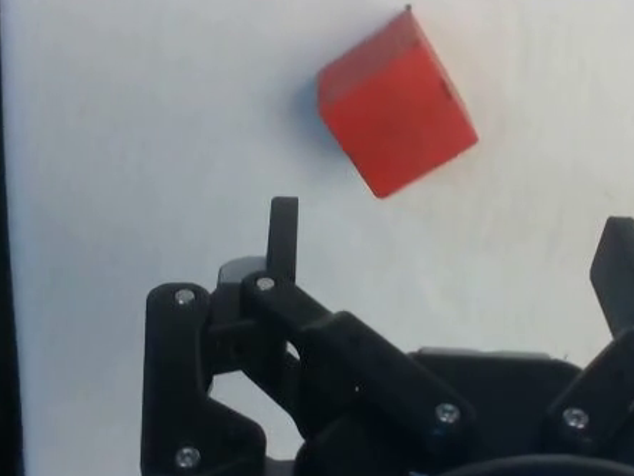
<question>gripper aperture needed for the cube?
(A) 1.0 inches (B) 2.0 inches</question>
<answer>B</answer>
